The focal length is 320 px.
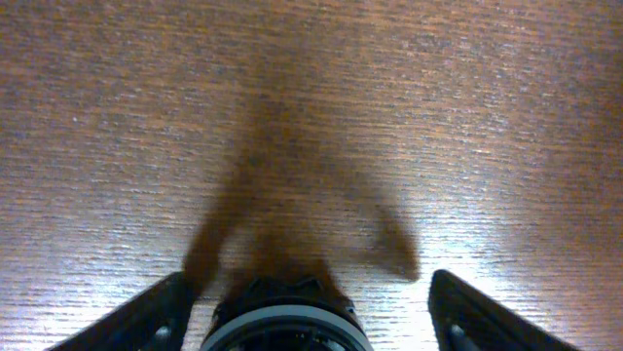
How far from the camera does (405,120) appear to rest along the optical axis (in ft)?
0.317

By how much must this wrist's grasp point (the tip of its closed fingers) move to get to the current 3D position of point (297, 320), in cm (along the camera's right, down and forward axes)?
(-0.3, 0.3, -1.5)

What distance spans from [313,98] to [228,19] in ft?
0.106

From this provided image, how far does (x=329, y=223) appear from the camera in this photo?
0.332 feet

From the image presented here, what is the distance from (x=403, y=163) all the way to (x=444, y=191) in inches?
0.66

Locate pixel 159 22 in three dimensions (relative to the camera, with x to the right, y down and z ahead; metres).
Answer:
(-0.043, -0.043, 0.087)

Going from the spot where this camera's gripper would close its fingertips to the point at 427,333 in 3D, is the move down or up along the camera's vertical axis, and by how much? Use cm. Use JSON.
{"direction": "down", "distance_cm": 2.2}

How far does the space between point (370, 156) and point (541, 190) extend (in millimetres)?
59

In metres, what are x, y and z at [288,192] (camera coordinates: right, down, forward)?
(-0.008, 0.005, 0.099)

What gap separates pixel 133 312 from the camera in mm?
68

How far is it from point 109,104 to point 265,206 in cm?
5.4

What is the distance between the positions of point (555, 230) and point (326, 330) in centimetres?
8.6

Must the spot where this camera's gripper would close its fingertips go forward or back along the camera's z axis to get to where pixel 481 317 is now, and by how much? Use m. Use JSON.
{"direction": "back", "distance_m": 0.028}

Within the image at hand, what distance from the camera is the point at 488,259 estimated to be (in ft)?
0.351

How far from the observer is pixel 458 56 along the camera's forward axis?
0.308 ft

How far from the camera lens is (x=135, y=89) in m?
0.090

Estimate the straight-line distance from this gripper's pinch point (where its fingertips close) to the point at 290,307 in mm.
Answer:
14

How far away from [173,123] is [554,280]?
138 mm

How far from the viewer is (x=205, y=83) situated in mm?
91

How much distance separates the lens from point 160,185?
3.78 inches

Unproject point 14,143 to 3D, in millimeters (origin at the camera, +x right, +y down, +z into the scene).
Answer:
(-87, -9, 91)

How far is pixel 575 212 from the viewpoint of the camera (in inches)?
4.16
